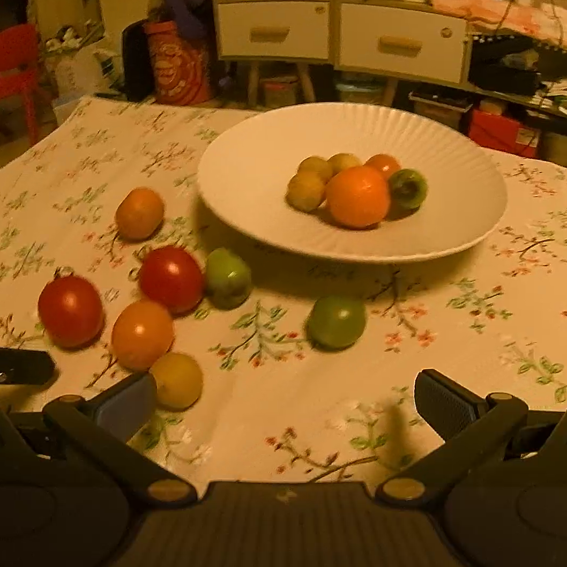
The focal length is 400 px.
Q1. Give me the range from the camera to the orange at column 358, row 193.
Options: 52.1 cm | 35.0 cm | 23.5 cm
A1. 23.5 cm

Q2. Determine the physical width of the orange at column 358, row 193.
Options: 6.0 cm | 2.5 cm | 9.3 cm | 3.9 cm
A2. 3.9 cm

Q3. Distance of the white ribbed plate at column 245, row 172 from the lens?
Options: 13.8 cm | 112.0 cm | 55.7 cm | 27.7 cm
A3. 27.7 cm

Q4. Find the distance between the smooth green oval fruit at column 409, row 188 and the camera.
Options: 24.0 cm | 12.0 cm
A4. 24.0 cm

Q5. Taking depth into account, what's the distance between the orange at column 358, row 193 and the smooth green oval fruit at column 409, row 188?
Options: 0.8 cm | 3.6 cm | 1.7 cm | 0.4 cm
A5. 3.6 cm

